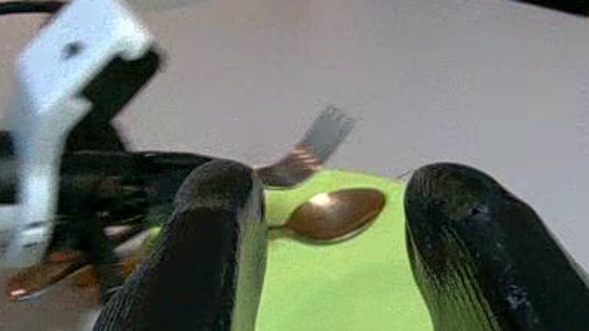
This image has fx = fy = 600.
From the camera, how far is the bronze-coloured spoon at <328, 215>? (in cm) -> Approximately 36.2cm
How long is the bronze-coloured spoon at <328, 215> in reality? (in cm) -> Approximately 6.3cm
